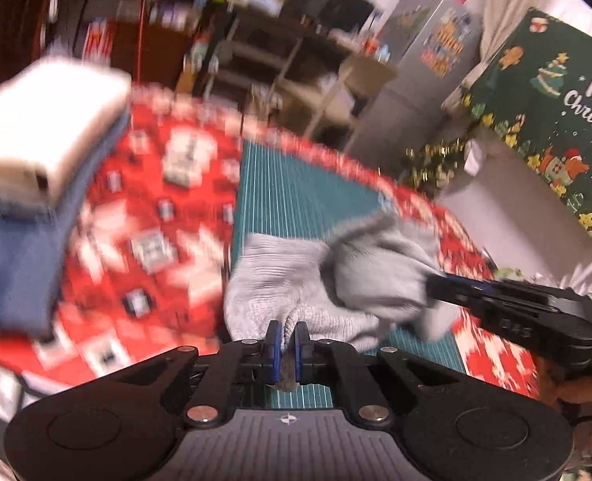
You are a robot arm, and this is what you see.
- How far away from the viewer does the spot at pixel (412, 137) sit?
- 173.5 centimetres or so.
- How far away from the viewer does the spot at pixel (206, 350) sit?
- 18.8 centimetres or so.
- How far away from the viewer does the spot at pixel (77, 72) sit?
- 22.3 centimetres or so.
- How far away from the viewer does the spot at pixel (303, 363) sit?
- 9.7 centimetres or so.
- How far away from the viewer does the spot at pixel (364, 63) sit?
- 94.8 centimetres or so.
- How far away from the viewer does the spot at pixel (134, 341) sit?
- 16.5 centimetres or so.
